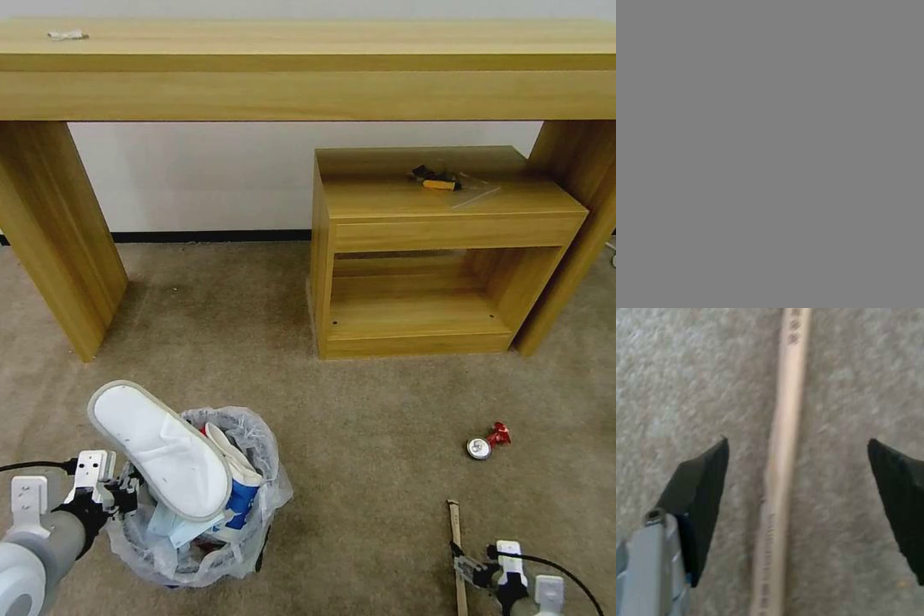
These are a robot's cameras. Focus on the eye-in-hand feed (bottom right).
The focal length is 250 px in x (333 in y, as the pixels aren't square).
Query: Depth of the stick at 783,469 from the viewer? Round it.
Result: 18 centimeters
Query: Depth of point 801,465 from the viewer? Round it.
Result: 18 centimeters
Query: Depth of point 645,308 from the viewer? Round it.
Result: 21 centimeters
